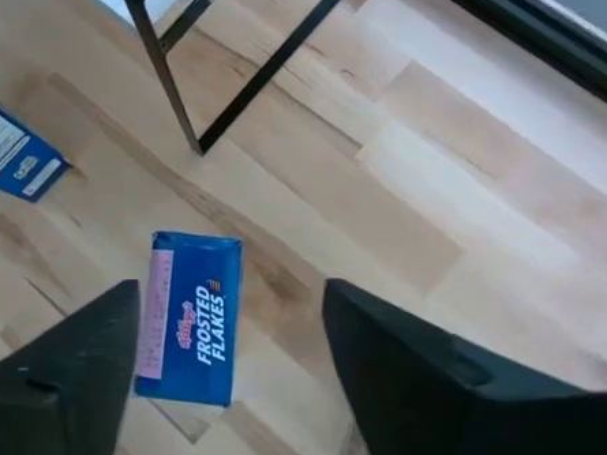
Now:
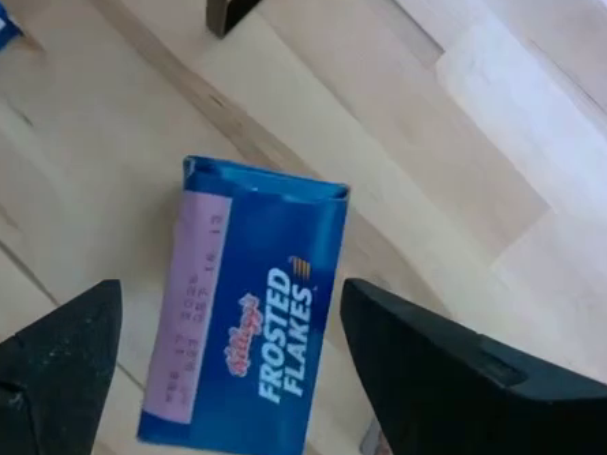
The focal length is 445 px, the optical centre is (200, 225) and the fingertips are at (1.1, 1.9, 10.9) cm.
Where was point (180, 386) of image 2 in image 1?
[154, 356]
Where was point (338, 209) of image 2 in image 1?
[237, 250]
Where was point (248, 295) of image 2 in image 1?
[186, 302]
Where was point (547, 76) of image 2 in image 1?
[442, 156]
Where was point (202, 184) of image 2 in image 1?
[160, 245]
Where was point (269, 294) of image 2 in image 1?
[198, 301]
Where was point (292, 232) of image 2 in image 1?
[209, 265]
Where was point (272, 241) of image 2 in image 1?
[198, 271]
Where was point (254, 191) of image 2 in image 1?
[186, 245]
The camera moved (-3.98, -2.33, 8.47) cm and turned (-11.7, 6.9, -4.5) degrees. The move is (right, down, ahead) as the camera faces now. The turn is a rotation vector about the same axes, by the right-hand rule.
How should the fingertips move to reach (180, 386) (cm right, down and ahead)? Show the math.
In image 1: (154, 356)
Lens distortion: small
With the camera's turn undone = (154, 356) rotated by (11.7, -6.9, 4.5) degrees = (95, 257)
Shift in y = 257 − 386 = -129 px
Pixels from centre = 257 − 225 = 32 px
Depth = (focal length × move down − pixels from centre × move ahead) ÷ shift = (445 × (-2.33) − 32 × 8.47) ÷ (-129) = (-1036.85 − 271.04) ÷ (-129) = -1307.89 ÷ (-129) = 10.1 cm
Right of the camera = (x − centre x) × depth ÷ focal length = (180 − 200) × 10.1 ÷ 445 = -0.5 cm
Down from the camera = (y − centre y) × depth ÷ focal length = (386 − 225) × 10.1 ÷ 445 = 3.7 cm
From the fingertips = (right, down, depth) − fingertips = (-0.5, 3.7, 10.1) − (1.1, 1.9, 10.9) = (-1.6, 1.8, -0.8) cm
Between the fingers? maybe
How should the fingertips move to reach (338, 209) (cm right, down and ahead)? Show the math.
In image 1: (237, 250)
Lens distortion: small
With the camera's turn undone = (237, 250) rotated by (11.7, -6.9, 4.5) degrees = (185, 159)
Shift in x = 185 − 338 = -153 px
Pixels from centre = 185 − 200 = -15 px
Depth = (focal length × move right − pixels from centre × move ahead) ÷ shift = (445 × (-3.98) − (-15) × 8.47) ÷ (-153) = (-1771.1 − (-127.05)) ÷ (-153) = -1644.05 ÷ (-153) = 10.7 cm
Right of the camera = (x − centre x) × depth ÷ focal length = (338 − 200) × 10.7 ÷ 445 = 3.3 cm
Down from the camera = (y − centre y) × depth ÷ focal length = (209 − 225) × 10.7 ÷ 445 = -0.4 cm
From the fingertips = (right, down, depth) − fingertips = (3.3, -0.4, 10.7) − (1.1, 1.9, 10.9) = (2.2, -2.3, -0.2) cm
Between the fingers? no
